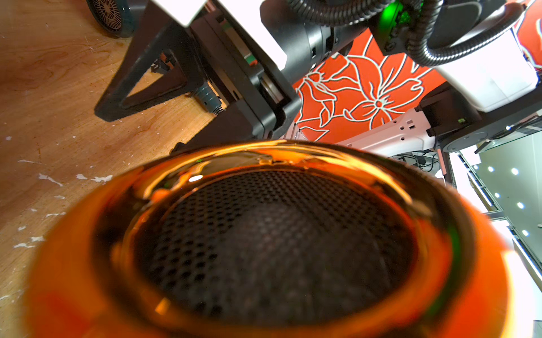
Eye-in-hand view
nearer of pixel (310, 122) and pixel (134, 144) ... Pixel (134, 144).
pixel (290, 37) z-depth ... 119 mm.
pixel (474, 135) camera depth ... 290 mm.
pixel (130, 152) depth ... 275 mm.
